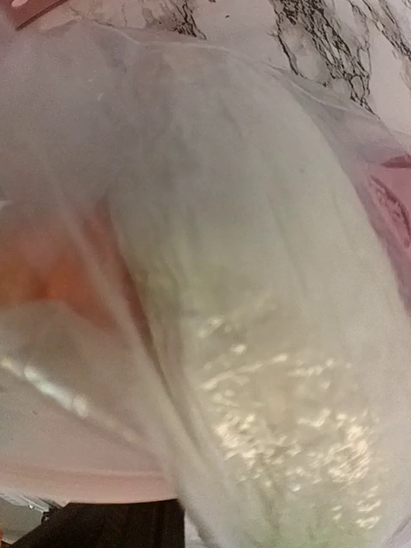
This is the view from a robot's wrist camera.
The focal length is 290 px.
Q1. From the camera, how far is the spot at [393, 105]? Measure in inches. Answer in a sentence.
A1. The photo places the spot at [393, 105] at a depth of 4.9 inches.

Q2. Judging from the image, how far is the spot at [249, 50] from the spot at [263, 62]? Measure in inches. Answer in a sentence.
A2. In the real scene, the spot at [249, 50] and the spot at [263, 62] are separated by 0.3 inches, point to point.

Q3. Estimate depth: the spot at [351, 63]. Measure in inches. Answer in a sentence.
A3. The spot at [351, 63] appears at a camera distance of 4.4 inches.

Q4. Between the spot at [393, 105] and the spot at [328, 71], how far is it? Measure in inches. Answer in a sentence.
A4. The direct distance between the spot at [328, 71] and the spot at [393, 105] works out to 1.9 inches.

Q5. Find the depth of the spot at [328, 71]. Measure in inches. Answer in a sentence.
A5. Relative to the camera, the spot at [328, 71] sits at a depth of 4.5 inches.

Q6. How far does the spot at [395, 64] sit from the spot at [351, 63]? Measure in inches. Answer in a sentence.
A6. As the crow flies, the spot at [351, 63] to the spot at [395, 64] is 1.4 inches.

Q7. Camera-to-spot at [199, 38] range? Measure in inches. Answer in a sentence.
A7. The distance between the lens and the spot at [199, 38] is 4.1 inches.

